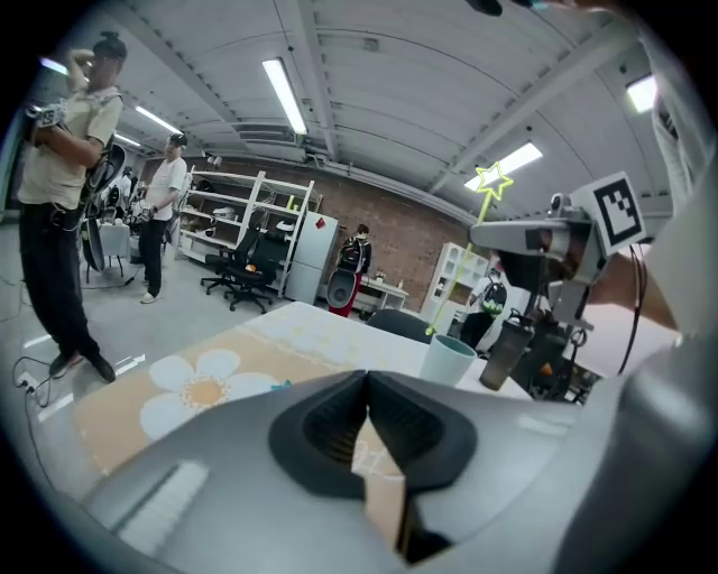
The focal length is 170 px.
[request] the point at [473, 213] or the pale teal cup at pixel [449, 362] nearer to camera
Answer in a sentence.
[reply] Comparing the point at [473, 213] with the pale teal cup at pixel [449, 362], the nearer to the camera is the pale teal cup at pixel [449, 362].
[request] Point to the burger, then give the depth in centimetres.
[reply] No burger in view, so I can't say.
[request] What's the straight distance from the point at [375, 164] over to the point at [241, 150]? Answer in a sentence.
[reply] Measured point to point, the point at [375, 164] and the point at [241, 150] are 297 centimetres apart.
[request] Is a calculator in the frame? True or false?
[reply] false
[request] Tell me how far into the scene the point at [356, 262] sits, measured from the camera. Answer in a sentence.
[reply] The camera is separated from the point at [356, 262] by 193 centimetres.
